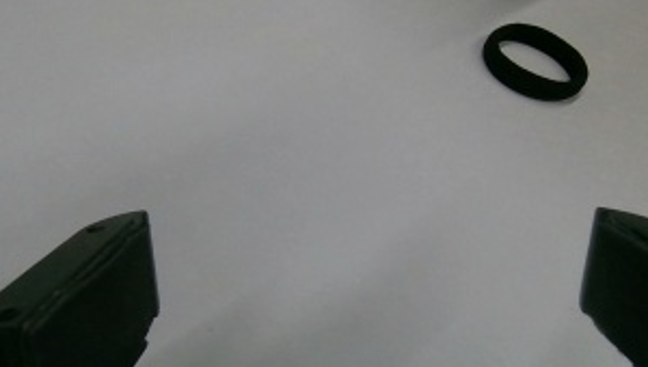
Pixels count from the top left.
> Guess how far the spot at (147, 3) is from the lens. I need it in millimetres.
About 211 millimetres
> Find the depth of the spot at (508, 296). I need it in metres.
About 0.141 metres
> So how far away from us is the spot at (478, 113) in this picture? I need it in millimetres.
About 192 millimetres
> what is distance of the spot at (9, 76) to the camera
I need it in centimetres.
About 17.3 centimetres
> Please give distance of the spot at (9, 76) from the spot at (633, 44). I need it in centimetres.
About 28.3 centimetres
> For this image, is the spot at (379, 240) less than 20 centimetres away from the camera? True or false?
True
